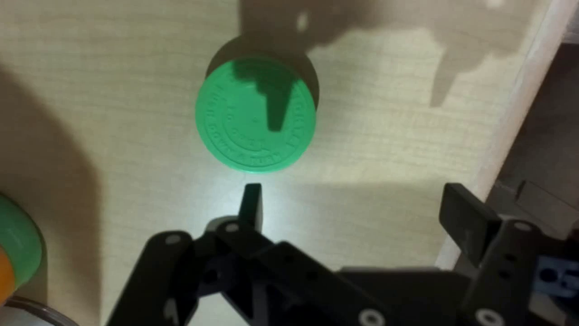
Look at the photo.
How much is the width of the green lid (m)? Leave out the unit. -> 0.07
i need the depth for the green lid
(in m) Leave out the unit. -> 0.19
